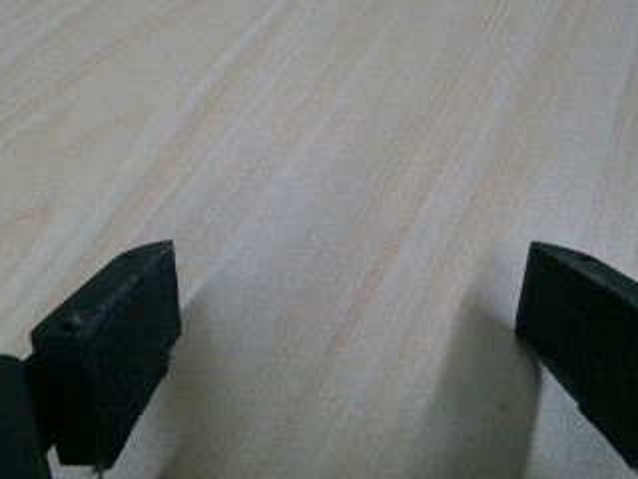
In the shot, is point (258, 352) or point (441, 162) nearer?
point (258, 352)

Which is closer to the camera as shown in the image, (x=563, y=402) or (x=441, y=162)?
(x=563, y=402)

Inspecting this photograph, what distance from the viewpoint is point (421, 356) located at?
0.337 ft

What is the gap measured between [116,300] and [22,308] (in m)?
0.056

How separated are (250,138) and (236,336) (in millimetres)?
61

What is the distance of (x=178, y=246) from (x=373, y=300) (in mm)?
53

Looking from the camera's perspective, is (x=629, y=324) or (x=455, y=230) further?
(x=455, y=230)

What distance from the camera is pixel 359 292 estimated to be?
0.360 ft

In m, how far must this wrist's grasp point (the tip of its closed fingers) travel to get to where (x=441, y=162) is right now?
0.045

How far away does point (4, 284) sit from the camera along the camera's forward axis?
10.8cm

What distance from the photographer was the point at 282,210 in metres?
0.120

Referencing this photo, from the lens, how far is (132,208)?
119mm

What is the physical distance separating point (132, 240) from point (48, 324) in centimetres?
5.6

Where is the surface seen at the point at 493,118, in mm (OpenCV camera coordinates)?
(55, -38, 138)

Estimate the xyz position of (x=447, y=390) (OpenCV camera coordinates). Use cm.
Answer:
(2.9, 3.4, 9.9)

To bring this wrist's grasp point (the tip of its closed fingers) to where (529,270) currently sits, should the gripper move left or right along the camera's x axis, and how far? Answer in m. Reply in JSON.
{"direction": "right", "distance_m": 0.035}

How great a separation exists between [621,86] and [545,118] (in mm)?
32

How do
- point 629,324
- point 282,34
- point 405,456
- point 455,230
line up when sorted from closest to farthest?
point 629,324 < point 405,456 < point 455,230 < point 282,34

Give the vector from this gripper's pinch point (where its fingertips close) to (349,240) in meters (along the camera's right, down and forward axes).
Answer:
(0.001, -0.007, 0.003)

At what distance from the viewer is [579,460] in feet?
0.306

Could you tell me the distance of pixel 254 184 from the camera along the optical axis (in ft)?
0.406

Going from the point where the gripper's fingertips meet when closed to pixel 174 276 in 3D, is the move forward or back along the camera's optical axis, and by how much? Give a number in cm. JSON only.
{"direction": "back", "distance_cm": 2.7}

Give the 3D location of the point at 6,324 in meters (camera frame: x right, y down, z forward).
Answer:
(-0.076, 0.021, 0.103)

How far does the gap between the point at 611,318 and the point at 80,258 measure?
0.117 metres

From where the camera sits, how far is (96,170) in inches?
4.90

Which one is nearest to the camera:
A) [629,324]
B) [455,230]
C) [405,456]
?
[629,324]

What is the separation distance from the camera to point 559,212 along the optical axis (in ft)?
0.401
